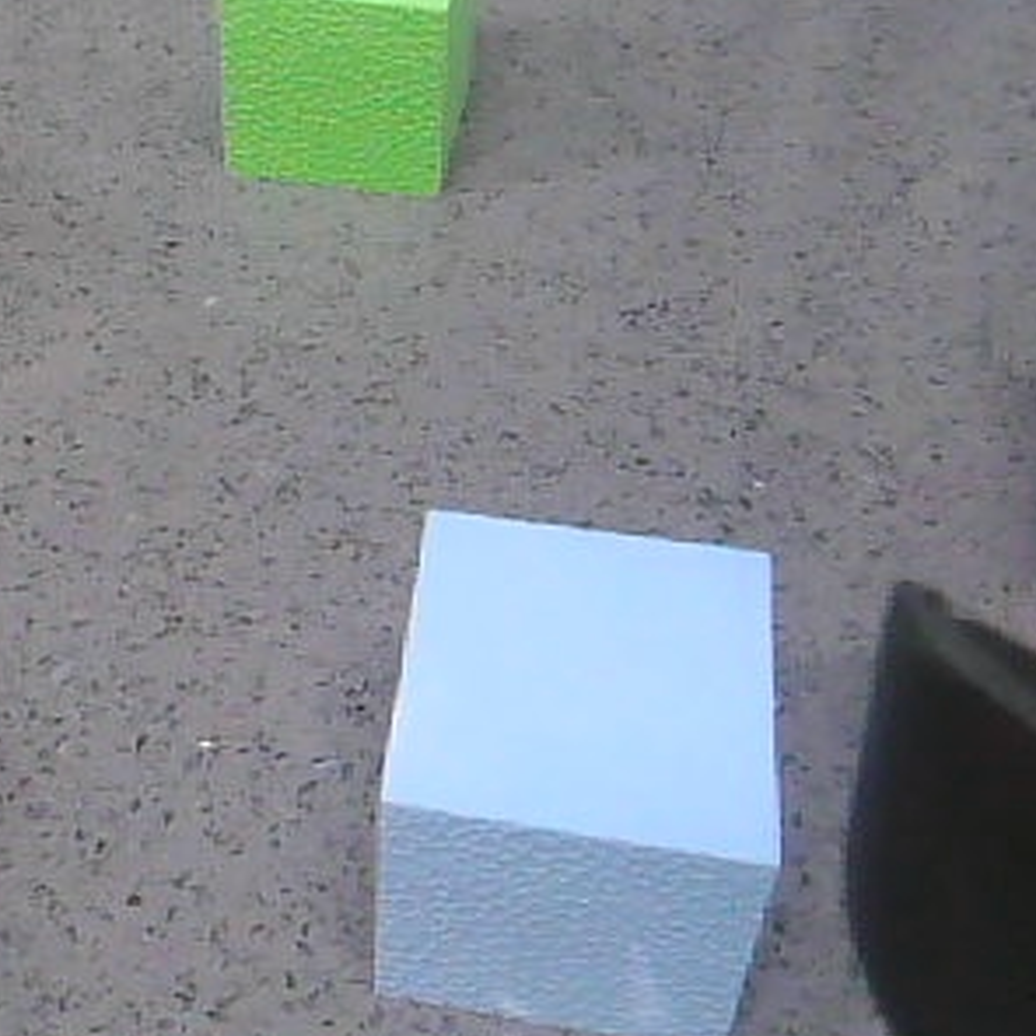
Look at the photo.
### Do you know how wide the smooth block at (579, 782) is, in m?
~0.06 m

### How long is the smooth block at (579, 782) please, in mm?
~84 mm

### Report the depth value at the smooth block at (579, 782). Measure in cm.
~26 cm

